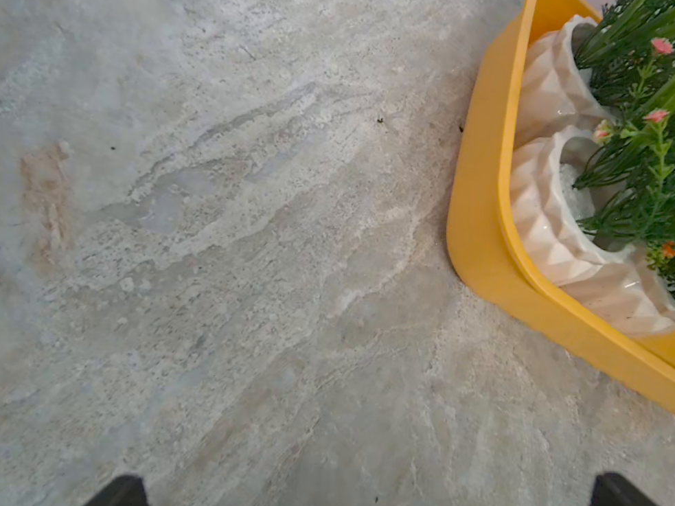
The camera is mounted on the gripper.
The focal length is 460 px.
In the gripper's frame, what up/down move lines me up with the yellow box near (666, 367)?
Down by 11.0 cm.

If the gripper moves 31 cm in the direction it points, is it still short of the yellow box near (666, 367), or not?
No.

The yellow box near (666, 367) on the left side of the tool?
No.

